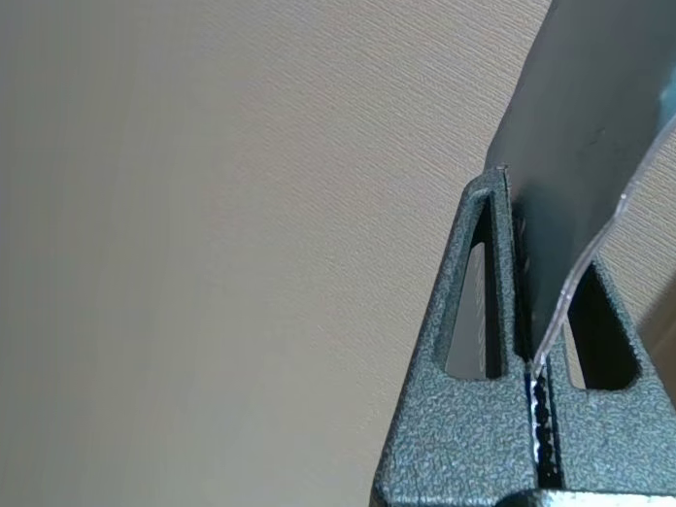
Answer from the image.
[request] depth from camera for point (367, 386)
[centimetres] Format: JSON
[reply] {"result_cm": 25.9}
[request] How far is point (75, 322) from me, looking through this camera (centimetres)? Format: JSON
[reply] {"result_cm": 39.7}
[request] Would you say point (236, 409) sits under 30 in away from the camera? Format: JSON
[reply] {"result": true}
